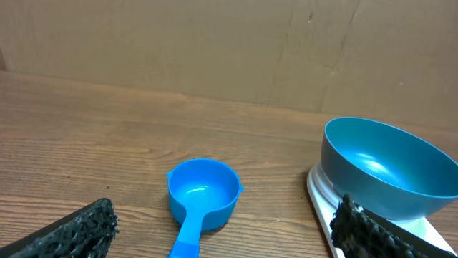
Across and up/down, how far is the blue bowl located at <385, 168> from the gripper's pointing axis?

24.6 cm right, 14.3 cm down.

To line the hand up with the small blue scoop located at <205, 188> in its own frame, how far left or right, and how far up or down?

3.3 cm left, 14.0 cm down.

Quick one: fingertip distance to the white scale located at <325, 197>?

26.4 cm.

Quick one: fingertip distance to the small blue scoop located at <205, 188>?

23.0 cm.

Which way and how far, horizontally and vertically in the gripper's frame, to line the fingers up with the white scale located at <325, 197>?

13.1 cm right, 15.0 cm down.

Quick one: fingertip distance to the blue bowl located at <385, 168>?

36.7 cm.

